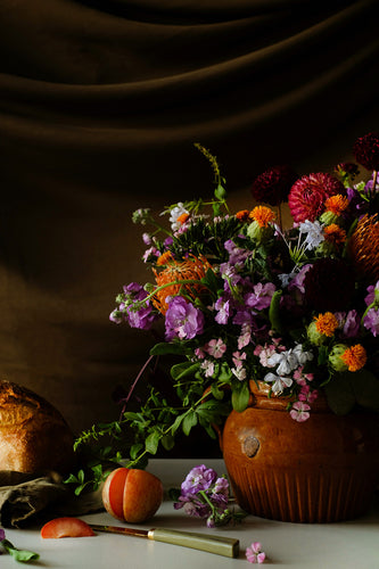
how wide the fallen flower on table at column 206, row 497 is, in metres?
~0.06 meters

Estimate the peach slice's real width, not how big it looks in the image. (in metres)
~0.02 meters

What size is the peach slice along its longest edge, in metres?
~0.06 meters

